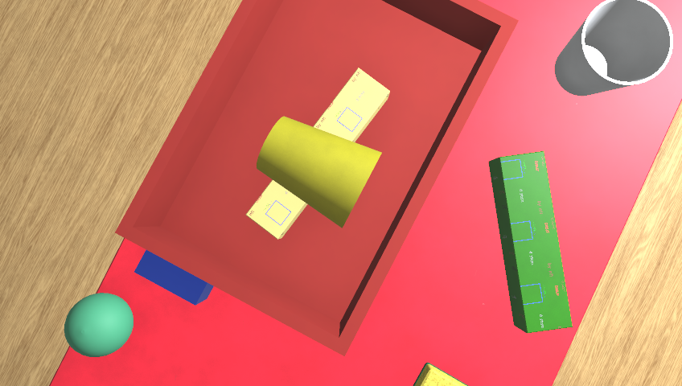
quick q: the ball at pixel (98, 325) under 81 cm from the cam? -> Yes.
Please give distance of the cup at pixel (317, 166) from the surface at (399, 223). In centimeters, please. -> 9.9 cm.
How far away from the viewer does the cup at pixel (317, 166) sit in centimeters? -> 47.2 cm.
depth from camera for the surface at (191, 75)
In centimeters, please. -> 127.9 cm.
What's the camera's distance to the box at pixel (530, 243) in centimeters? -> 51.1 cm.
